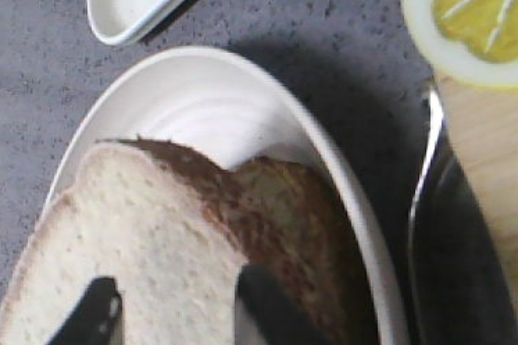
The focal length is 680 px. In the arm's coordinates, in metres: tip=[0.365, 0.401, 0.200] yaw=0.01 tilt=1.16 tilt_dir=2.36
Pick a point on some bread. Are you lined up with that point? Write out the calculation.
Bread: pixel (152, 216)
Spot straight below the gripper: (392, 334)
Offset right in the picture ≈ -0.044 m
Offset up in the picture ≈ 0.030 m
Picture right, in the arm's axes = (cos(yaw), sin(yaw)) = (cos(0.01), sin(0.01)) = (1.000, 0.010)
Picture up, in the arm's axes = (-sin(yaw), cos(yaw)) = (-0.010, 1.000)
Move = offset right × picture right + offset up × picture up = -0.044 × (1.000, 0.010) + 0.030 × (-0.010, 1.000) = (-0.044, 0.030) m
Target = tip + move = (0.365, 0.401) + (-0.044, 0.030) = (0.321, 0.431) m
Distance to move = √((-0.044)² + 0.030²) = 0.053 m
Lined up (within 0.02 m)? 0.053 ≥ 0.02, so no
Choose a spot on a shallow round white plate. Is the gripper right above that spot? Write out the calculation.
Shallow round white plate: pixel (204, 98)
Spot straight below the gripper: (392, 334)
Offset right in the picture ≈ -0.076 m
Offset up in the picture ≈ 0.084 m
Picture right, in the arm's axes = (cos(yaw), sin(yaw)) = (cos(0.01), sin(0.01)) = (1.000, 0.010)
Picture up, in the arm's axes = (-sin(yaw), cos(yaw)) = (-0.010, 1.000)
Move = offset right × picture right + offset up × picture up = -0.076 × (1.000, 0.010) + 0.084 × (-0.010, 1.000) = (-0.077, 0.083) m
Target = tip + move = (0.365, 0.401) + (-0.077, 0.083) = (0.288, 0.484) m
Distance to move = √((-0.077)² + 0.083²) = 0.113 m
Lined up (within 0.02 m)? 0.113 ≥ 0.02, so no
